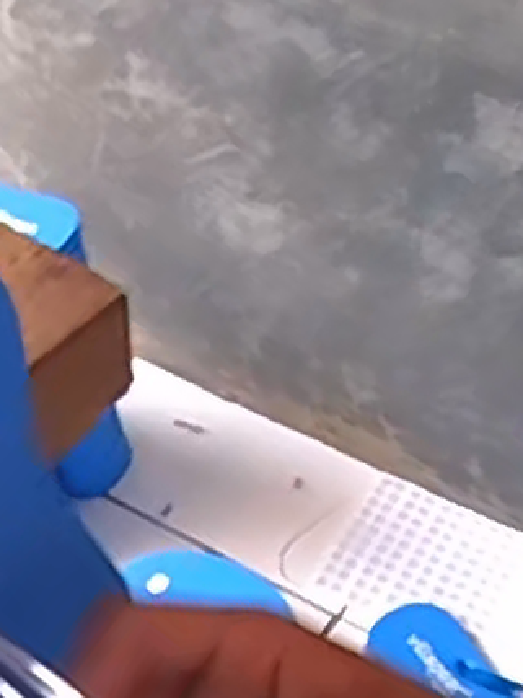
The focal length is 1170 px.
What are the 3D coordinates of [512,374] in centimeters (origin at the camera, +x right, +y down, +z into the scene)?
(17.1, 1.7, 78.9)

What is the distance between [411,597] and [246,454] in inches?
7.57

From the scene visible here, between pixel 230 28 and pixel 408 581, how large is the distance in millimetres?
439

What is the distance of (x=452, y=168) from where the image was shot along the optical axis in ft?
2.42

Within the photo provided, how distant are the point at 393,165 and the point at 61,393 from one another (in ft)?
1.61

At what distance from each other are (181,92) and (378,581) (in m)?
0.40

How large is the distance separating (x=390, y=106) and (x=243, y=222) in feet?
0.61

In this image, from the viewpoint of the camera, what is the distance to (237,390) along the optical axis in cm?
103.6

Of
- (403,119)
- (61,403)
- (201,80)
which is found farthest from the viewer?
(201,80)

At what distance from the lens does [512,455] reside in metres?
0.86

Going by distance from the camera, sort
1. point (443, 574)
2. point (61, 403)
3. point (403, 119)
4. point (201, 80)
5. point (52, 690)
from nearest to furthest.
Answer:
point (52, 690)
point (61, 403)
point (403, 119)
point (201, 80)
point (443, 574)

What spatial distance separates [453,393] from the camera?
84.4cm

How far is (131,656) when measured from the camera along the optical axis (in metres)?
0.28

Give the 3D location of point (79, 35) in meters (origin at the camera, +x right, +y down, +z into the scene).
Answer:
(-0.136, -0.234, 0.871)

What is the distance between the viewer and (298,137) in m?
0.80

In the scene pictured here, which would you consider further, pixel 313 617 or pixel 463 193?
pixel 313 617

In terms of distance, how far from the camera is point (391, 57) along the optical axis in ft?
2.33

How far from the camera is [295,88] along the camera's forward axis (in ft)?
2.54

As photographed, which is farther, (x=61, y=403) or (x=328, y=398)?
(x=328, y=398)

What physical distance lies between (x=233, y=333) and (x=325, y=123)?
0.838 ft

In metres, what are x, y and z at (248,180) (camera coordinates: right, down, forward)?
(-0.009, -0.124, 0.855)

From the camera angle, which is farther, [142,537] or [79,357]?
[142,537]

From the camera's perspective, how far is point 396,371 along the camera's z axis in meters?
0.87
